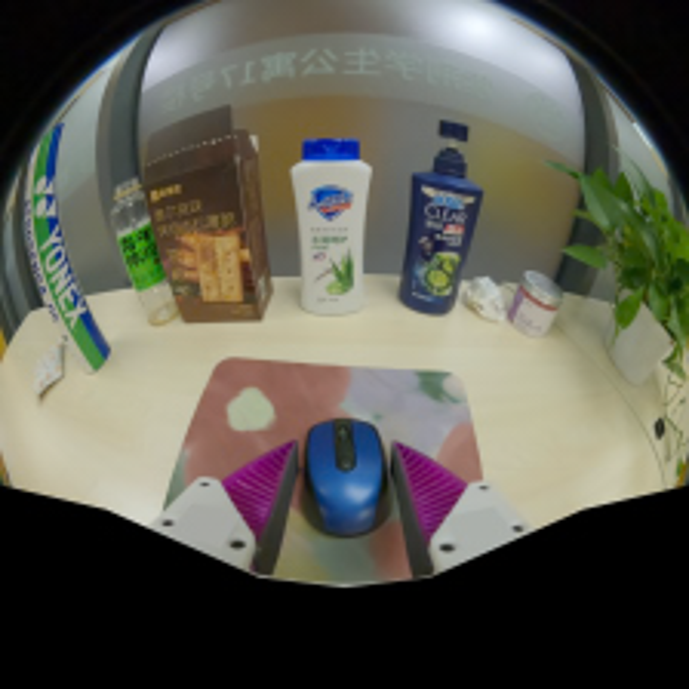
- Estimate the camera's range to point column 219, row 201.
- 0.214m.
- Is point column 484, row 509 less than 0.05m away from where the picture was taken? Write 1 for yes and 0 for no.
- 0
- How far is point column 419, row 339 to point column 484, row 509?
- 0.235m.
- Report the point-to-point distance between point column 456, row 266 and point column 342, row 296.
- 0.138m.
- I need to know if point column 342, row 296 is closer than 0.5m to the camera. Write 1 for yes and 0 for no.
- 1
